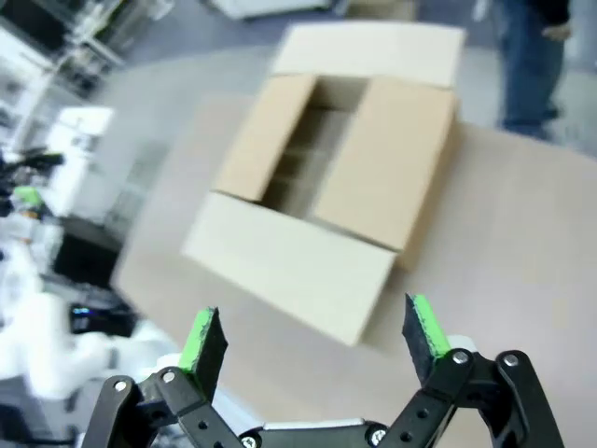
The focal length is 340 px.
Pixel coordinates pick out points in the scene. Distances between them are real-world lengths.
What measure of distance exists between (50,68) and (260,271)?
5.320 meters

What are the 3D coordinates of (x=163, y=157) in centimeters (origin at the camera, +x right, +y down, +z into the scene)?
(-101.0, -55.4, 237.9)

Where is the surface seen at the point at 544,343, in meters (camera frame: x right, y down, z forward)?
(0.324, 0.148, 0.350)

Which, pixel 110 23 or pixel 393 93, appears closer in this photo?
pixel 393 93

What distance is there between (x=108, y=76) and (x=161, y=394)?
501.0 centimetres

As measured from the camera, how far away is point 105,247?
1633 millimetres

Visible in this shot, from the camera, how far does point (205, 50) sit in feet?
8.857

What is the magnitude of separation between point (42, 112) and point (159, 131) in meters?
2.698

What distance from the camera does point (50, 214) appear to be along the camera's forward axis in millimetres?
1439

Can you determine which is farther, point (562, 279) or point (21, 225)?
point (21, 225)

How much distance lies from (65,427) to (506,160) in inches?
130.94

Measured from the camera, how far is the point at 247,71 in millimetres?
2272

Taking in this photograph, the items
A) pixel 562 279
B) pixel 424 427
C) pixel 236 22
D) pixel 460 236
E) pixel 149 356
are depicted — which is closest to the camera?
pixel 424 427

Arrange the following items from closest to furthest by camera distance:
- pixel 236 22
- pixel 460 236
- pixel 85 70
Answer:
1. pixel 460 236
2. pixel 236 22
3. pixel 85 70

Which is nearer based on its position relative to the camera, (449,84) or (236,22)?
(449,84)

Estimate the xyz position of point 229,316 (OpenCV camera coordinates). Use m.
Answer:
(-0.130, 0.159, 0.615)

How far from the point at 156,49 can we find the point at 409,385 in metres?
4.151

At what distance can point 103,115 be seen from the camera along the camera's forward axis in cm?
141.2

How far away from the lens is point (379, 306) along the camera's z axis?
0.488 m

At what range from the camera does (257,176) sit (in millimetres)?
535

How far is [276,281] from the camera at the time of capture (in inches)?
18.00

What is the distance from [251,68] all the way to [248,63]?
0.087 m

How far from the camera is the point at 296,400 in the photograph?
0.500 meters
